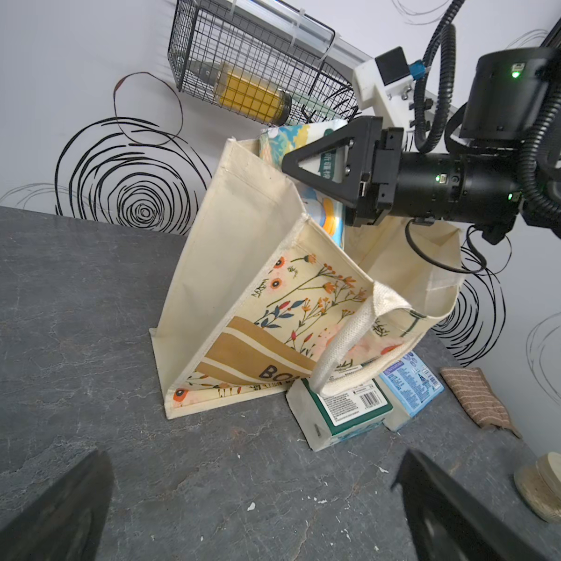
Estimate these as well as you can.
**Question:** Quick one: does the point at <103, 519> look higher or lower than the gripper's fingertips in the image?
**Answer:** lower

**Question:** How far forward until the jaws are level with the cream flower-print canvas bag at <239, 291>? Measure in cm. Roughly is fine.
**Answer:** 21 cm

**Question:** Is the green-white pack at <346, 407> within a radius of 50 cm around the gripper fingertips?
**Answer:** yes

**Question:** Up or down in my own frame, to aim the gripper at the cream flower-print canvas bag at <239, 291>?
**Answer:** down

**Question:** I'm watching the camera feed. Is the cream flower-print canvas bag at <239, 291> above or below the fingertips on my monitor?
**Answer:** above

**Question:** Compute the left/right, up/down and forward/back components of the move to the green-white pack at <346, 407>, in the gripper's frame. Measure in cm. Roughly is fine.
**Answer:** 13 cm to the right, 26 cm down, 26 cm forward

